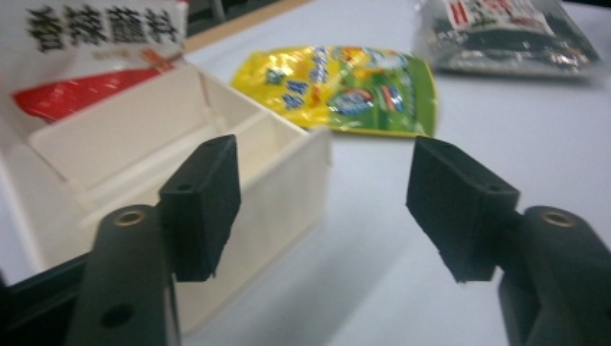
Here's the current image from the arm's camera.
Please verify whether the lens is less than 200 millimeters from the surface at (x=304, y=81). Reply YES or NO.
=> NO.
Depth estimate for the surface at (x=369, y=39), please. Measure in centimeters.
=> 41.6 centimeters.
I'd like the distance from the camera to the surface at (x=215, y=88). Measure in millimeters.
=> 263 millimeters.
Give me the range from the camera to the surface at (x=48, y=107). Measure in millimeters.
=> 210 millimeters.
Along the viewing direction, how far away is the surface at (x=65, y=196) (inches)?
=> 8.2 inches.
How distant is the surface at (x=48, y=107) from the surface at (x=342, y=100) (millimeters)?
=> 226 millimeters.
